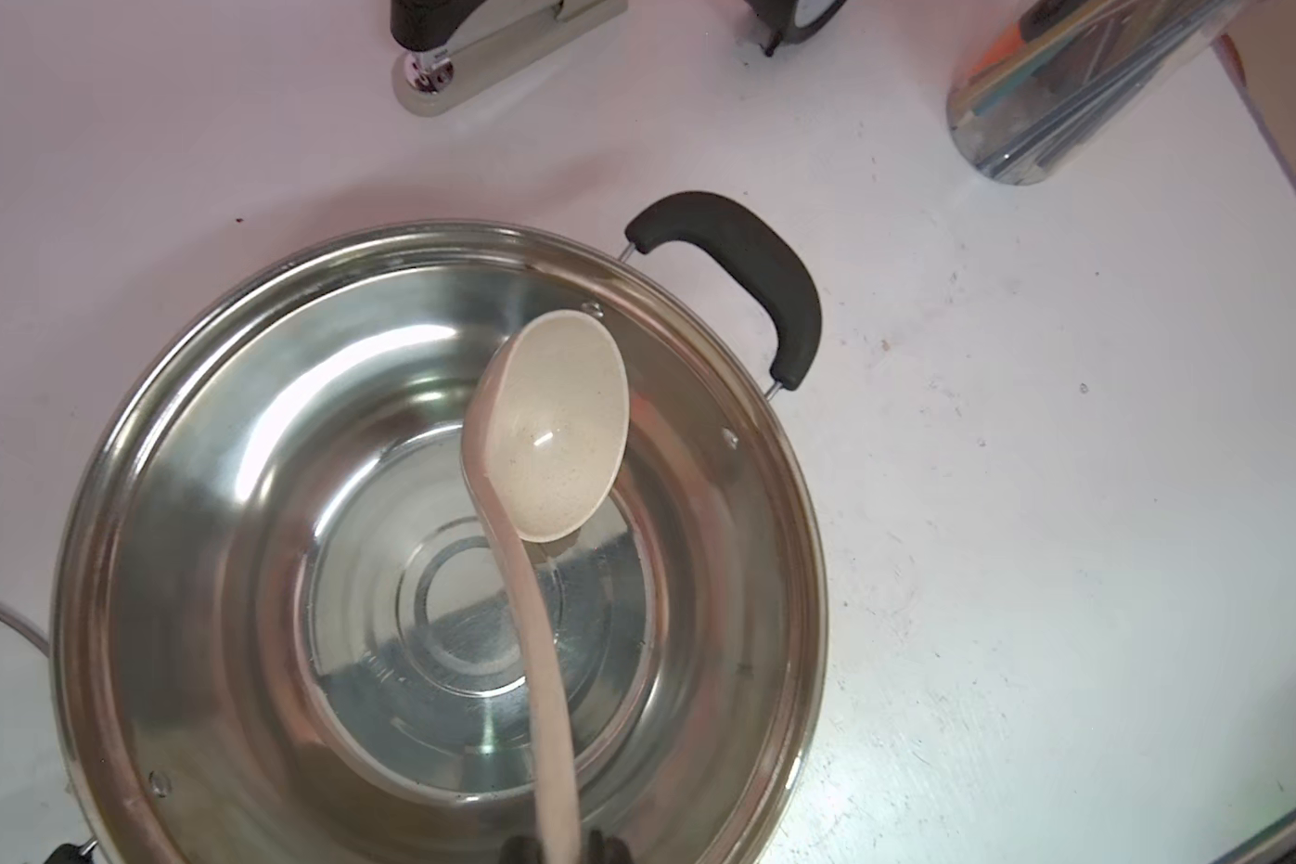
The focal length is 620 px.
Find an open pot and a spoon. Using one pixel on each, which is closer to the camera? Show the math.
Open pot: pixel (140, 517), depth ≈ 22.3 cm
Spoon: pixel (549, 430), depth ≈ 26.0 cm
Compare the depths: 22.3 < 26.0
Answer: open pot
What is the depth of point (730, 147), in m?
0.381
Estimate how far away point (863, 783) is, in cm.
33.2
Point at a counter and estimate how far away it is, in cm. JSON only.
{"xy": [1028, 554], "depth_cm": 35.9}
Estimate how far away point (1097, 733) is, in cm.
34.7
